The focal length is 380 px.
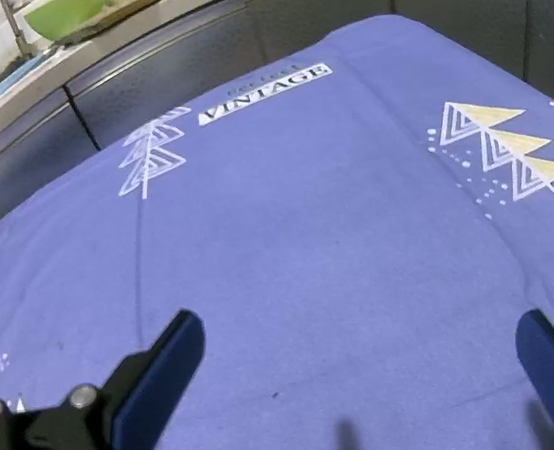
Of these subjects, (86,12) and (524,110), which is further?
(86,12)

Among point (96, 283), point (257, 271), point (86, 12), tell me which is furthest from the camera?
point (86, 12)

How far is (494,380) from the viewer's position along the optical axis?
17.4 cm

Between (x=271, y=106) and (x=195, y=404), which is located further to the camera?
(x=271, y=106)

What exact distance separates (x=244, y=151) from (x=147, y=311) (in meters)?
0.182

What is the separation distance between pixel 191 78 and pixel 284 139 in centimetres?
42.6

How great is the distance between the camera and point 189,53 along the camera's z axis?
26.33 inches

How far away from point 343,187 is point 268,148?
4.02 inches

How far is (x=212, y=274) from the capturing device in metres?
0.288

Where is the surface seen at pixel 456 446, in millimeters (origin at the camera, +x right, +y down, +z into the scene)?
(88, 119, 160)

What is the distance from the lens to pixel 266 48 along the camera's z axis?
2.428 ft

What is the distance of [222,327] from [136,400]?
0.181 meters

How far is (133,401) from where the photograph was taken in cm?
7.5

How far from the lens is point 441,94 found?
34.2 cm

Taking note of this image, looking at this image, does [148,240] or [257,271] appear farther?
[148,240]

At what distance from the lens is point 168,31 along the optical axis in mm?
625

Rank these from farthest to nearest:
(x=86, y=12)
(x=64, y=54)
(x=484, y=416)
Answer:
1. (x=86, y=12)
2. (x=64, y=54)
3. (x=484, y=416)

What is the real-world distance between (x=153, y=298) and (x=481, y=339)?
237mm

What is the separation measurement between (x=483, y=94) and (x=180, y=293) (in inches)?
13.12

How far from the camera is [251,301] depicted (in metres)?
0.261

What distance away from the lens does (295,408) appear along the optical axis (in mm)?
204

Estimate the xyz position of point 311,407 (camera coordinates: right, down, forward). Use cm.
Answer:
(1.6, 10.4, 20.2)

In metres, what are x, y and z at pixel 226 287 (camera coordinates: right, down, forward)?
(-0.038, 0.045, 0.275)
